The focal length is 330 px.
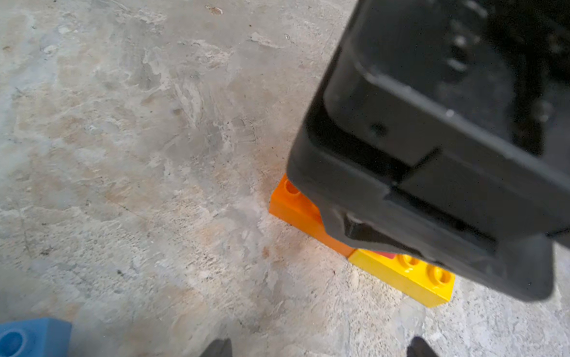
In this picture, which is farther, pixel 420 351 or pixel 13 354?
pixel 13 354

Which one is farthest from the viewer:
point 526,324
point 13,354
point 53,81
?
point 53,81

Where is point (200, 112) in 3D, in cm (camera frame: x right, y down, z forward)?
(-4.7, -3.5, 18.9)

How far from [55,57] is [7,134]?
4.9 cm

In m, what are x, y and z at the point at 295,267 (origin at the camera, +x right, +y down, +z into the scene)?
(0.006, 0.039, 0.157)

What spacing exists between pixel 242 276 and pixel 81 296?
6.4 cm

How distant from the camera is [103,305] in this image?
0.471ft

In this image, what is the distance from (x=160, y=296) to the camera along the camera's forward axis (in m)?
0.147

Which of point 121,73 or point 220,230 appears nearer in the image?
point 220,230

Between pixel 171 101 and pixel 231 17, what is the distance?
7.6 centimetres

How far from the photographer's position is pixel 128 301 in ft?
0.476

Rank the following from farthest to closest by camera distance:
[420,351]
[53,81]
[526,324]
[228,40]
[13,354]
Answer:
[228,40]
[53,81]
[526,324]
[13,354]
[420,351]

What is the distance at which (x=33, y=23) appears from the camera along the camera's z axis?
0.665ft

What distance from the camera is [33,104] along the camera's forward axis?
18.0cm

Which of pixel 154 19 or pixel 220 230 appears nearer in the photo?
pixel 220 230

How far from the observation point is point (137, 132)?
0.588ft

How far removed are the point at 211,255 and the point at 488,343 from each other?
0.139 m

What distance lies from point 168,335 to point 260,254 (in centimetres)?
4.7

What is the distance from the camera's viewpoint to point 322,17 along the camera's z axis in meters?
0.236

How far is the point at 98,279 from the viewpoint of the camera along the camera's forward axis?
0.484ft

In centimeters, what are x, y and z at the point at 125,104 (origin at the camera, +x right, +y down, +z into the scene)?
(-8.6, -3.8, 18.6)

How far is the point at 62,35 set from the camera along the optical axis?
20.2cm

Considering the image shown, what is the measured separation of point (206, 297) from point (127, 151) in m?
0.081
